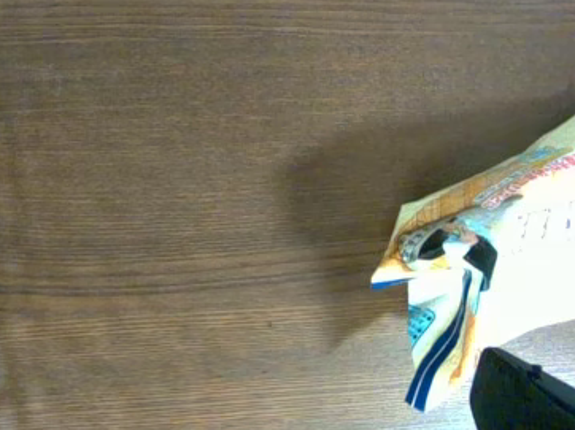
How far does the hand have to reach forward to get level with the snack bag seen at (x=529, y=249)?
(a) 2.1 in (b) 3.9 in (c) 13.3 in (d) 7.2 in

(d) 7.2 in

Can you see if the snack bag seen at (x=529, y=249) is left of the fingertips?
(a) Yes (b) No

(b) No

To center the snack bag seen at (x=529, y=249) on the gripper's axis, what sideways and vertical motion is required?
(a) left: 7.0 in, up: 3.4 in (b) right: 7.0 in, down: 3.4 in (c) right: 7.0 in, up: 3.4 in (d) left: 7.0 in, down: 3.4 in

(b) right: 7.0 in, down: 3.4 in

